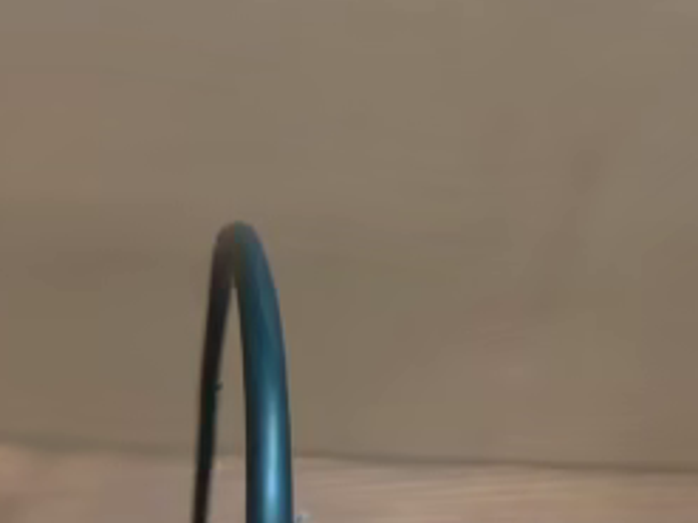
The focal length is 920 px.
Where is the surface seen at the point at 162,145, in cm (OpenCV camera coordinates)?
(-11.2, -6.9, 54.2)

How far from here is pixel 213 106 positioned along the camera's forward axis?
52.7 cm

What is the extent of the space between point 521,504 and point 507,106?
14.02 inches

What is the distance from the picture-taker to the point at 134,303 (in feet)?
2.055

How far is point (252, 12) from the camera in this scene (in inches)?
19.27

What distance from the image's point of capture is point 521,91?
0.536 m

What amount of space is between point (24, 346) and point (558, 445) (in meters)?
0.430

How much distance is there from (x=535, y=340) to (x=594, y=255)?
85mm

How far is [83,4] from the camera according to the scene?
479 mm

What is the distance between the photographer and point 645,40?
521mm

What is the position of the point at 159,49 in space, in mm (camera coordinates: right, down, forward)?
(-105, -117, 501)

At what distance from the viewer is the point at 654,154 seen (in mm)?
574

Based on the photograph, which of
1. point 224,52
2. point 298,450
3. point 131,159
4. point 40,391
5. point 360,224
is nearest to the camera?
point 224,52

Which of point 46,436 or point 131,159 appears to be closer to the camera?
point 131,159

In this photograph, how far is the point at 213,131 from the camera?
539 millimetres

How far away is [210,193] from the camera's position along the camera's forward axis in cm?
56.8

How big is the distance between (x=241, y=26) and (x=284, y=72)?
0.036 metres

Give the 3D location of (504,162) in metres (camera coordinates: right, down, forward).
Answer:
(0.094, -0.061, 0.570)

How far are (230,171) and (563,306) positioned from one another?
0.259m

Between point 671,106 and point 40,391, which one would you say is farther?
point 40,391

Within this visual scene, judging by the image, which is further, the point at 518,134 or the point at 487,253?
the point at 487,253

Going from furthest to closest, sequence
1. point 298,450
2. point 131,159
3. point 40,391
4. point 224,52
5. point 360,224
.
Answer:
point 298,450 > point 40,391 > point 360,224 > point 131,159 > point 224,52

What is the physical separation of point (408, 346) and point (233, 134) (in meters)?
0.221
